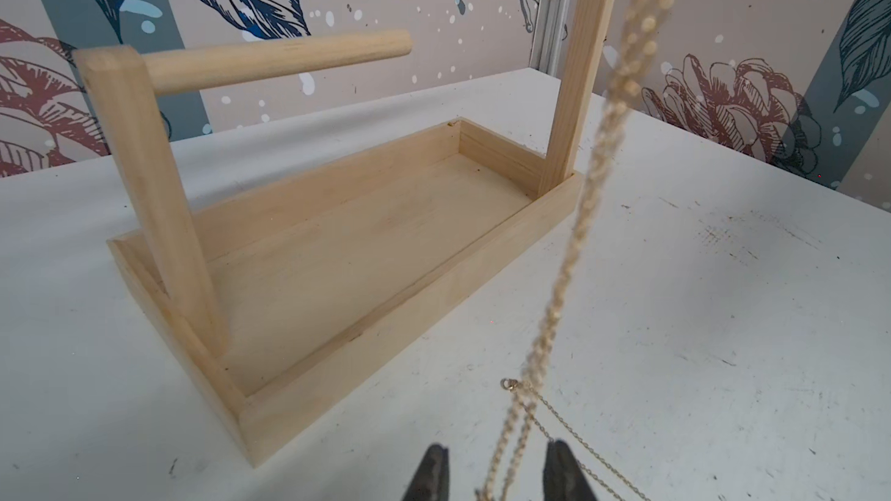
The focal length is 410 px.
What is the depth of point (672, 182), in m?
0.469
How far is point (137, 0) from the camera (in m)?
0.364
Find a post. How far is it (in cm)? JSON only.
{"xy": [113, 71], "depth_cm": 14.0}
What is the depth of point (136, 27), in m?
0.371
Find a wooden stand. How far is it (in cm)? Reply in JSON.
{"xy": [288, 285], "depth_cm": 27.2}
